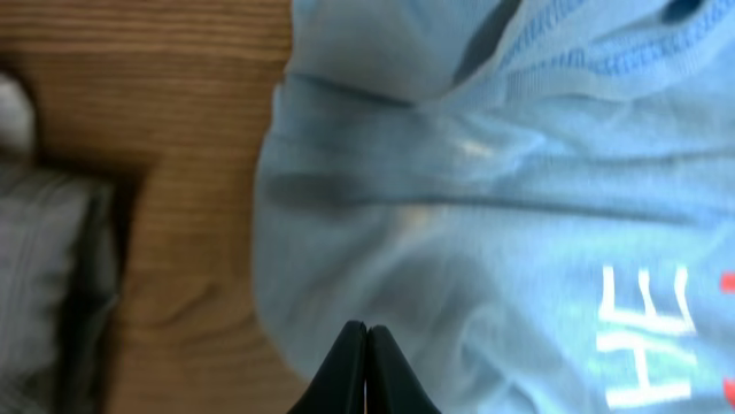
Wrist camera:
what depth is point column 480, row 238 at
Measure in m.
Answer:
0.135 m
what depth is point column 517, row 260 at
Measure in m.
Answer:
0.137 m
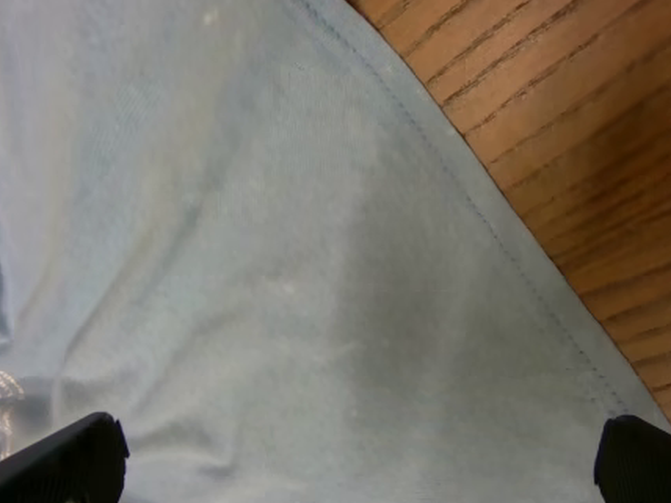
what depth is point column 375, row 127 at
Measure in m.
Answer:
0.161 m
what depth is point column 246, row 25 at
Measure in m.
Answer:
0.168 m
